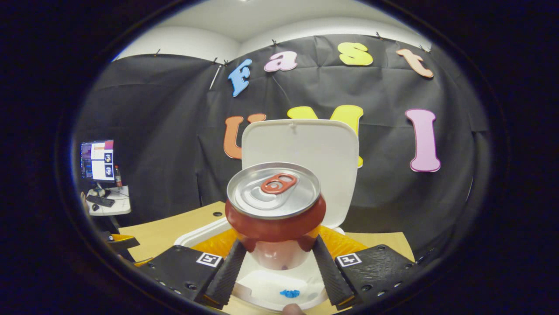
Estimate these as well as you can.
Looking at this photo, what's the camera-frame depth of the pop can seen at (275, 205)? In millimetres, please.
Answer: 76 millimetres
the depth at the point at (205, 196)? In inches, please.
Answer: 37.8 inches
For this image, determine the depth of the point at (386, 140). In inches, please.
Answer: 17.1 inches
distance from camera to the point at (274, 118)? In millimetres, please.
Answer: 679 millimetres
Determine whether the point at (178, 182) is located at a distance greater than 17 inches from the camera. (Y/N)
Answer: Y
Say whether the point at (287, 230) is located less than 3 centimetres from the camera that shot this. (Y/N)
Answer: N
